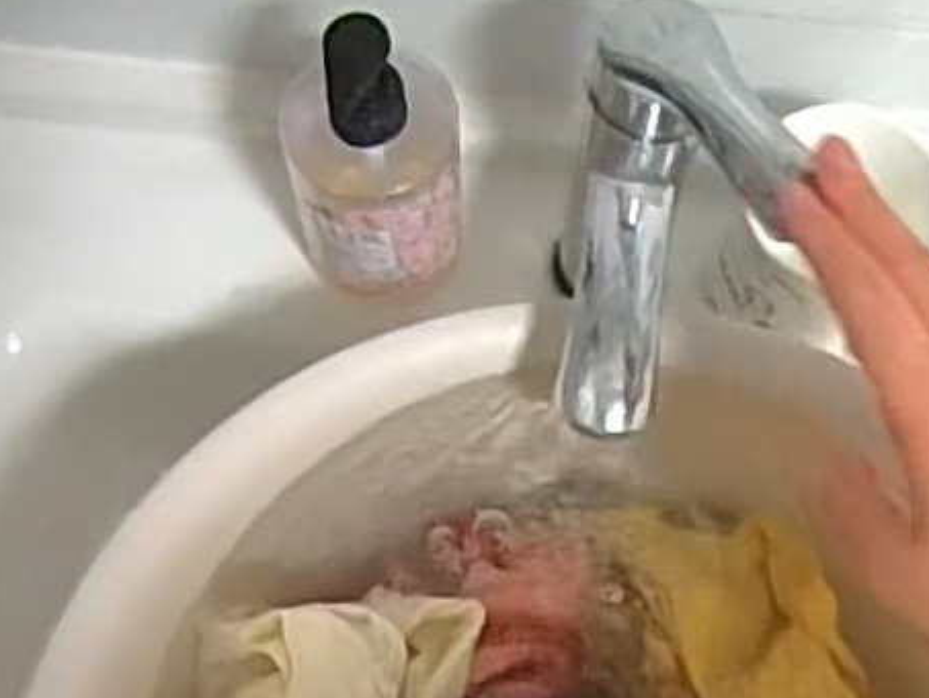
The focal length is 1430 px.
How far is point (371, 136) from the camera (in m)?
0.547
